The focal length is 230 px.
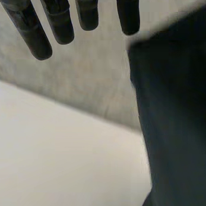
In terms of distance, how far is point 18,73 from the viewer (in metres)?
0.608

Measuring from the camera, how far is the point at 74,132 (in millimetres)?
576

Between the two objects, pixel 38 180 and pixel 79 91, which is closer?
pixel 38 180

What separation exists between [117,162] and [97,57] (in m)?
0.261

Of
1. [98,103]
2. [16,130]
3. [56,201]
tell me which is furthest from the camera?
[98,103]

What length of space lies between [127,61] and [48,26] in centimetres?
20.3

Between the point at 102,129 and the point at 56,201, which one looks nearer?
the point at 56,201

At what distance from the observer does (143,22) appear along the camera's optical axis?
1.832 feet

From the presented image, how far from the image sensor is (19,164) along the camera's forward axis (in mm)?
465

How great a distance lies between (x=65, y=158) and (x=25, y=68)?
9.87 inches

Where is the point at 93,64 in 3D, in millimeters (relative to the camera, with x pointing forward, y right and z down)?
(596, -21, -95)

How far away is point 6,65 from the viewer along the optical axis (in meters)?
0.602

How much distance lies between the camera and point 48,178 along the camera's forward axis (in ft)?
1.521

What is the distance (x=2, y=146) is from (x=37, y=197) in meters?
0.128

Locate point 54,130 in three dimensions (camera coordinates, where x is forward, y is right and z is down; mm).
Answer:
(557, -111, 65)

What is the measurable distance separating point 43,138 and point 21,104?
109 millimetres

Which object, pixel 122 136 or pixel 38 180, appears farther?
pixel 122 136

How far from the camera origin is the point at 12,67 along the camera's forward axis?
23.76 inches

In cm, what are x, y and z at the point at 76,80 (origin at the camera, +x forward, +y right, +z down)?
(61.1, -6.7, -5.7)

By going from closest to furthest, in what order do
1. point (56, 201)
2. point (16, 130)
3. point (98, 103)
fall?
point (56, 201) → point (16, 130) → point (98, 103)

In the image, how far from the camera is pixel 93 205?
17.77 inches

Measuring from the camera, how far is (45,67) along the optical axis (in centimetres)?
60.1
